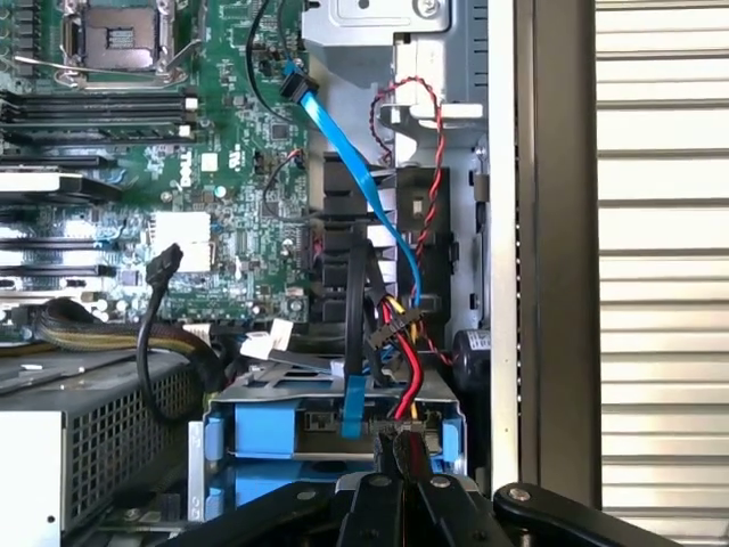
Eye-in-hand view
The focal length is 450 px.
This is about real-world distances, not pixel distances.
distance the point at x=107, y=188 and the point at x=50, y=193
=> Just about 33 millimetres.
distance the point at x=501, y=201 and the point at x=713, y=301
=> Just about 282 millimetres.
distance the point at x=129, y=242 and the point at x=289, y=219
=> Just about 125 millimetres.
